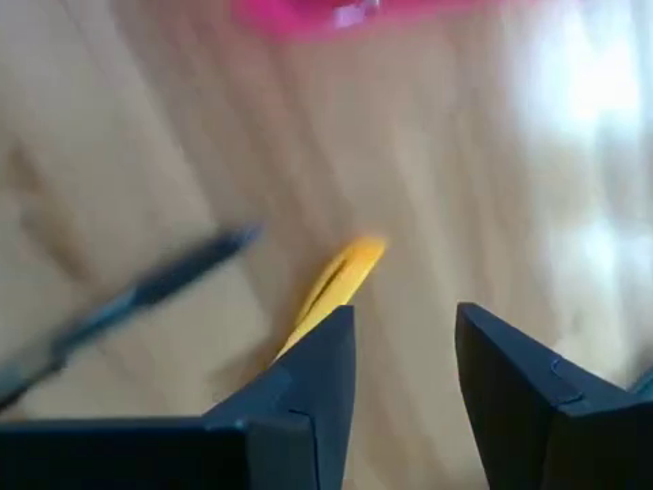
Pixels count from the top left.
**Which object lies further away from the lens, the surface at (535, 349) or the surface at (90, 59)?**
The surface at (90, 59).

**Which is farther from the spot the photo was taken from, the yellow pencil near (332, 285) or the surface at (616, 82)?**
The surface at (616, 82).

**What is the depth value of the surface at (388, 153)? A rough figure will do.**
20 cm.

